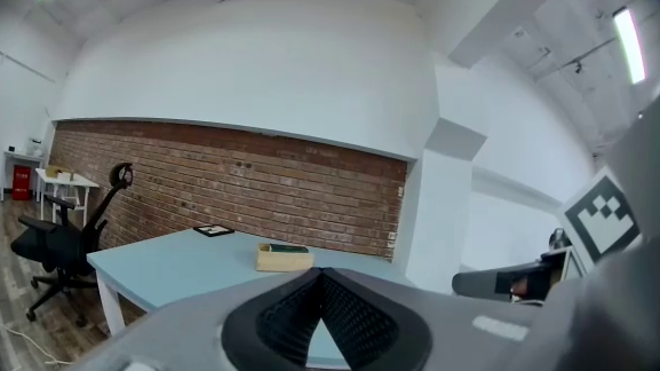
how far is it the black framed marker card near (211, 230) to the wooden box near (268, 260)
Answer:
20.4 inches.
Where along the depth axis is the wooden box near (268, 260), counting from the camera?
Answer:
24.3 inches.
